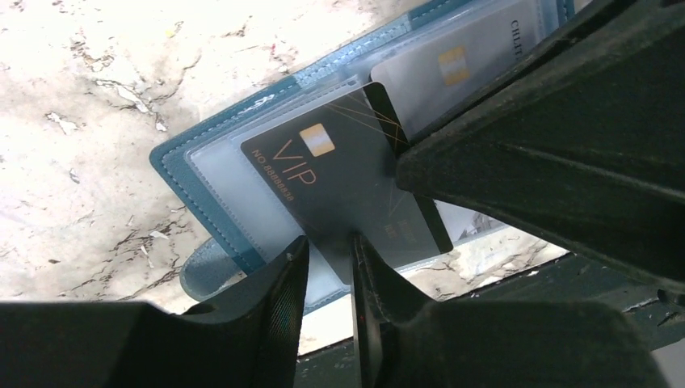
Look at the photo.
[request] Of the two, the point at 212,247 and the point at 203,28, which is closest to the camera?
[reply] point at 203,28
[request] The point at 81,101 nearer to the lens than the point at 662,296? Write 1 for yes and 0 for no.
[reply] 1
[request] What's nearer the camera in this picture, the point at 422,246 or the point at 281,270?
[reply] point at 281,270
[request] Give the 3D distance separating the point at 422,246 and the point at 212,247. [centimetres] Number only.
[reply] 8.7
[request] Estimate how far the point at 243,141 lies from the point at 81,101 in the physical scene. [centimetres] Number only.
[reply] 5.3
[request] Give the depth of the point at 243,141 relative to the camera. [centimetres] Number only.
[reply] 12.4
